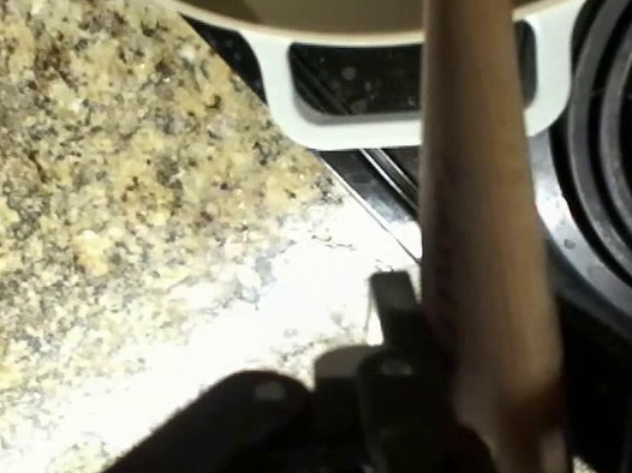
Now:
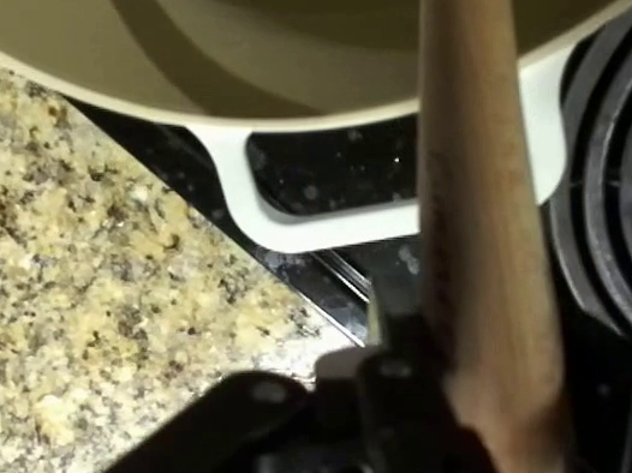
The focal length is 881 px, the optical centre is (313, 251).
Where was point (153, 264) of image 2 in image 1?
[193, 121]
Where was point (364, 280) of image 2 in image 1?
[387, 161]
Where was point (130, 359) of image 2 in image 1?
[165, 206]
